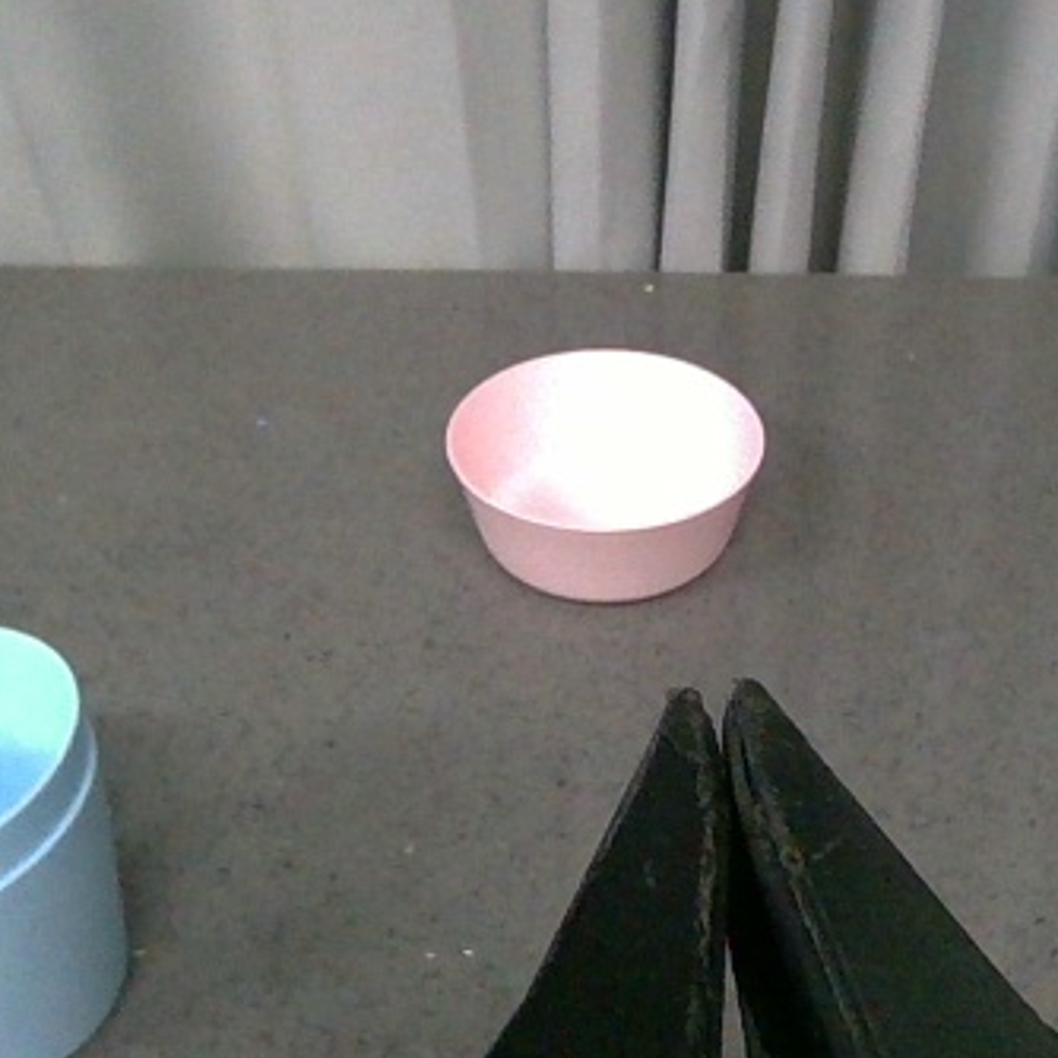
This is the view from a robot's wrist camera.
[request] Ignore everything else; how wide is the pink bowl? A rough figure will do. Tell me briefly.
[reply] Best guess: 113 millimeters.
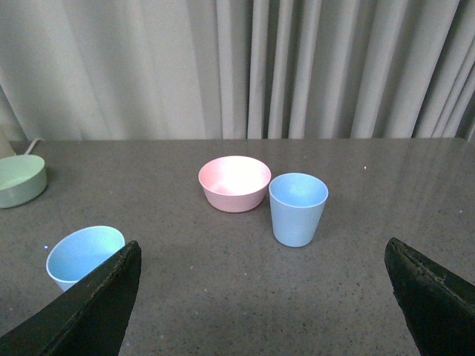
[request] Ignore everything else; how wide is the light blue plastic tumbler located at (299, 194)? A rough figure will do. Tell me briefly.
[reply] Best guess: 66 millimeters.
